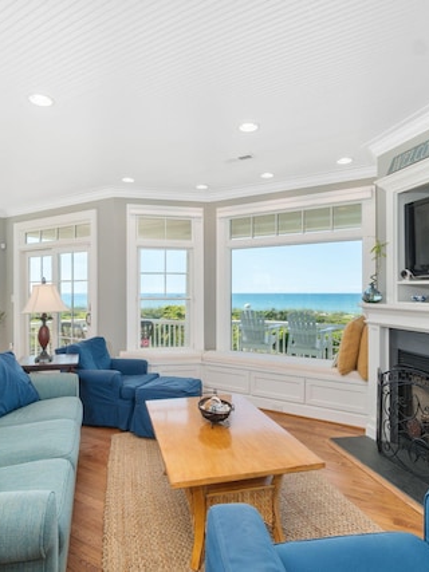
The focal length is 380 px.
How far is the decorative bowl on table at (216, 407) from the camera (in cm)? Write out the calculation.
Endpoints: (198, 408), (234, 408)
Real size ≈ 24.2 cm
Size in pixels = 234 - 198 = 36 px
Depth = focal length × real size / size in pixels = 380 × 24.2 / 36 = 255.4 cm
